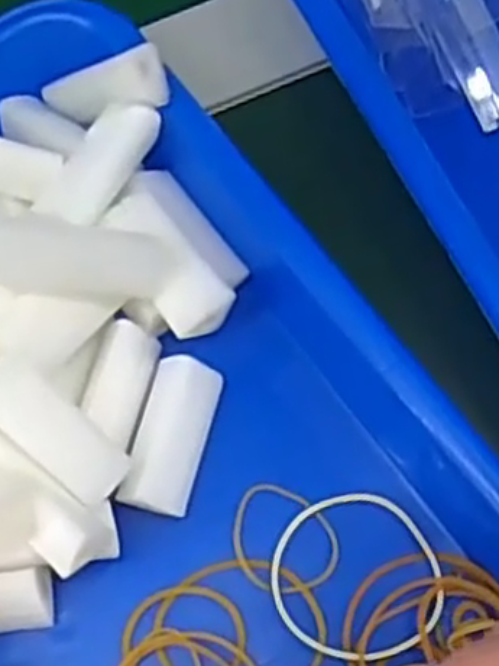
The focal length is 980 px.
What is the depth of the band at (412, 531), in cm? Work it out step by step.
Edges: (269, 577), (443, 577)
Actual size ≈ 5.0 cm
Size in pixels = 443 - 269 = 174 px
Distance = focal length * actual size / size in pixels = 980 * 5.0 / 174 = 28.2 cm
